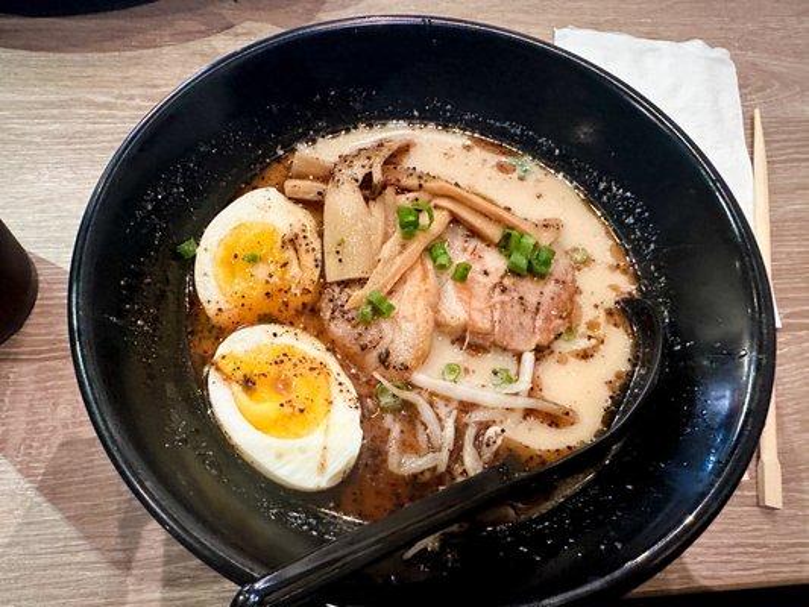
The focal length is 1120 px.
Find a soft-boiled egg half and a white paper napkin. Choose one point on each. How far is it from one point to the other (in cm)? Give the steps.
Soft-boiled egg half: at (286, 405), depth ≈ 40.8 cm
White paper napkin: at (682, 94), depth ≈ 52.0 cm
Offset in the image plane ≈ 21.9 cm
Depth offset = 52.0 − 40.8 = 11.2 cm
Straight-line distance = √(offset in the image plane² + depth offset²) = √(21.9² + 11.2²) = 24.6 cm
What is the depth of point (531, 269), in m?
0.453
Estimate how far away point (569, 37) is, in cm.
53.2
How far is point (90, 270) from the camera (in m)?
0.386
